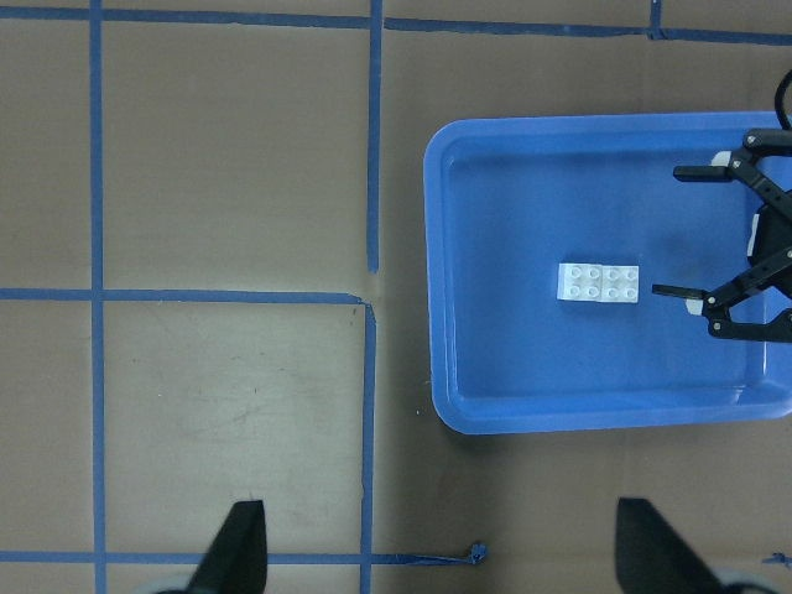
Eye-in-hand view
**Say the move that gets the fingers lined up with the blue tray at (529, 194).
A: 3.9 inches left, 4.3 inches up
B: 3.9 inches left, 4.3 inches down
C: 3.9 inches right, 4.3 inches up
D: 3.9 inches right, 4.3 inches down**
C: 3.9 inches right, 4.3 inches up

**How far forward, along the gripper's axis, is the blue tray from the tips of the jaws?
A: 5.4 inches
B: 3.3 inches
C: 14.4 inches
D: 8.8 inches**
C: 14.4 inches

